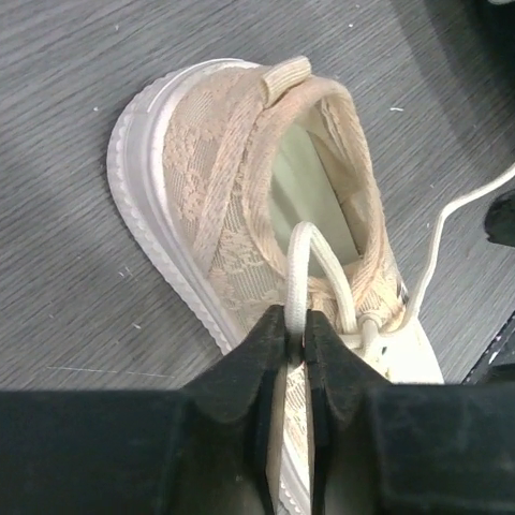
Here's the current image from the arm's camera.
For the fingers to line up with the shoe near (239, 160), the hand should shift 14 millimetres to the left.
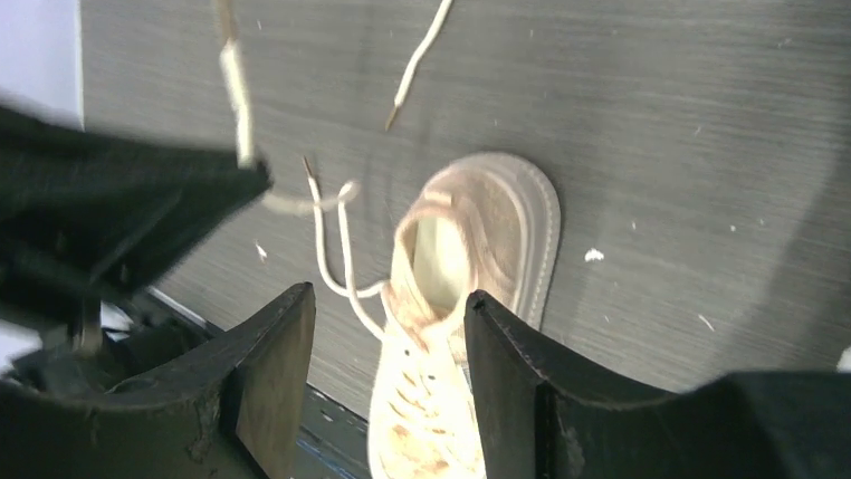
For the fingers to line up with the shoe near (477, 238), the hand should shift 41 millimetres to the right.
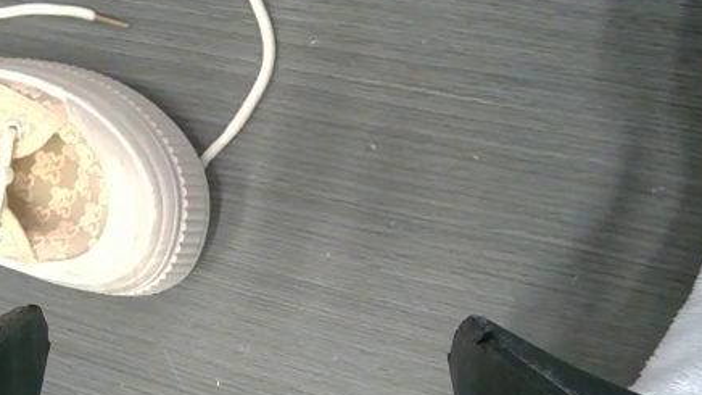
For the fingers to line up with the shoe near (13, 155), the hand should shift 105 millimetres to the left.
